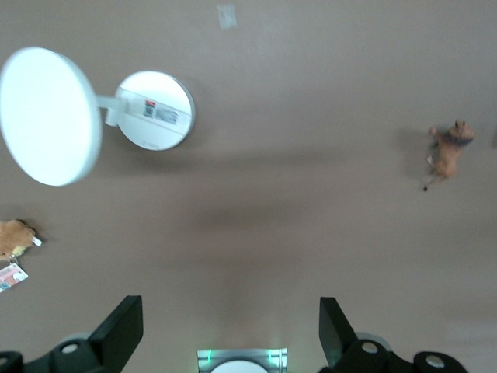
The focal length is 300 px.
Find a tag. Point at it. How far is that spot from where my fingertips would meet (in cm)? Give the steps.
Where the fingertips would meet: at (232, 303), depth ≈ 16.4 cm
Tag: at (12, 275), depth ≈ 57.5 cm
Forward = object depth − fingertip depth = 57.5 − 16.4 = 41.1 cm
Right of the fingertips ≈ -44.9 cm
Down from the fingertips ≈ 10.3 cm
Total distance = √(forward² + right² + down²) = √(41.1² + (-44.9)² + 10.3²) = 61.7 cm
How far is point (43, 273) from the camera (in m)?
0.582
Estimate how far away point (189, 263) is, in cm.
57.8
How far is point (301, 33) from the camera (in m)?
0.456
